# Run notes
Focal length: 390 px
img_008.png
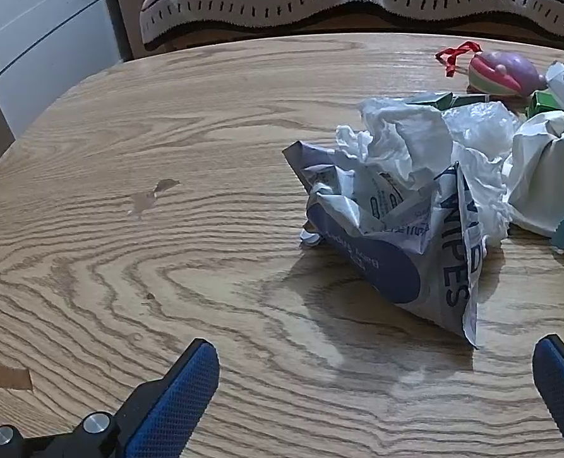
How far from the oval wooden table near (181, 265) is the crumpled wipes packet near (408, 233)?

About 13.8 centimetres.

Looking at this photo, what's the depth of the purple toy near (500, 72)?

About 27.0 centimetres.

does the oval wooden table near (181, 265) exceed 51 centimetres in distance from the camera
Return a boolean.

False

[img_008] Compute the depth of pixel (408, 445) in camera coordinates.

About 14.0 centimetres.

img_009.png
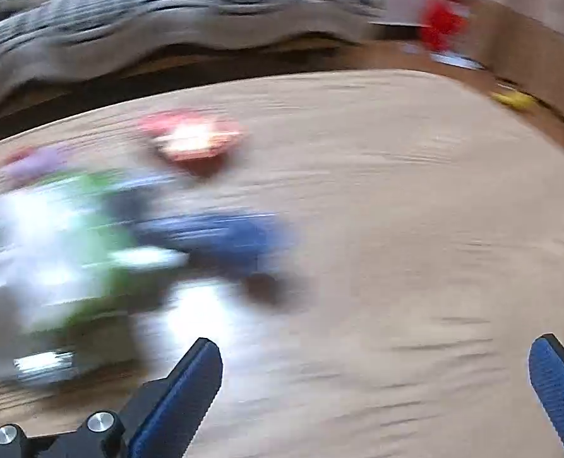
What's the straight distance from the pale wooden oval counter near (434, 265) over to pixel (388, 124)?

About 20.9 centimetres.

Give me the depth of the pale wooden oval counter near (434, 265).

About 27.3 centimetres.

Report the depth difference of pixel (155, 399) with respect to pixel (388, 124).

About -33.9 centimetres.

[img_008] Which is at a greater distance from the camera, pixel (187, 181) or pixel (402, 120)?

Pixel (187, 181).

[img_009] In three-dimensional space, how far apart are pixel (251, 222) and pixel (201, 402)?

About 16.0 centimetres.

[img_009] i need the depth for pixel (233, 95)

About 45.5 centimetres.

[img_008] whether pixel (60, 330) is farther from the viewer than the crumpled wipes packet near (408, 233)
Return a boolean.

True

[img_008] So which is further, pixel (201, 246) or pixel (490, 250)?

Pixel (201, 246).

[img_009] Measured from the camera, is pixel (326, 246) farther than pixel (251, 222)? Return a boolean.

True

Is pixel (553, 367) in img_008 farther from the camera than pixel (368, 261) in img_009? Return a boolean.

False

